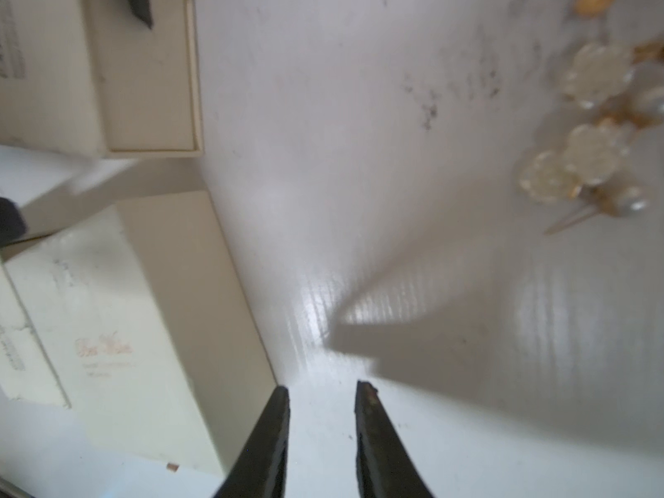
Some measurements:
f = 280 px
Is the earrings at (594, 142) on the gripper's right or left side?
a: right
b: left
=> a
For the earrings at (594, 142), give the up-or-down offset from the gripper's boresight in the wrist image.
a: up 7.9cm
b: down 7.9cm
=> a
